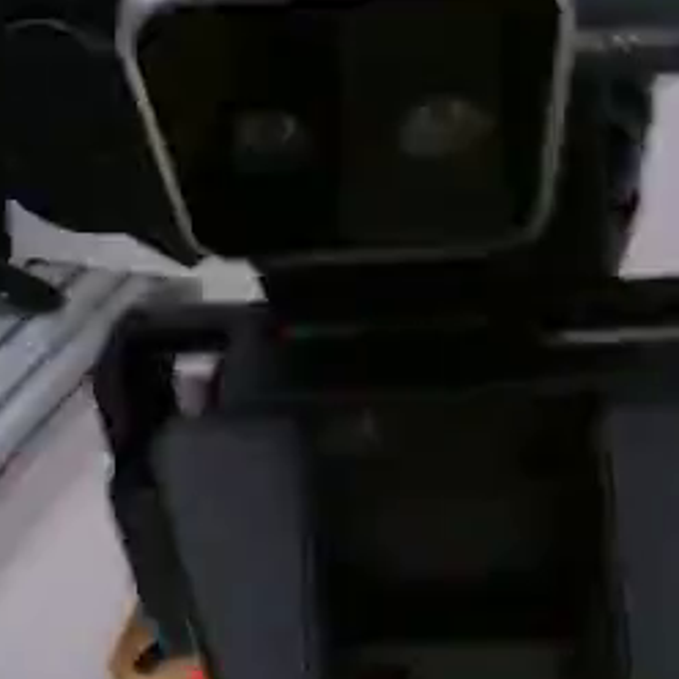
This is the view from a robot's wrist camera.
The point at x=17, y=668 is 0 inches above the work surface.
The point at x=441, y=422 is 13 inches above the work surface.
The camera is 16 inches above the work surface.
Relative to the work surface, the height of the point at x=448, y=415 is 13 inches.
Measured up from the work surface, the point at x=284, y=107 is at 14 inches.
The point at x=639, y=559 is 13 inches above the work surface.
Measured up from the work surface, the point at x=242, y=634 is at 12 inches.
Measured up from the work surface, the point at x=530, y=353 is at 13 inches.
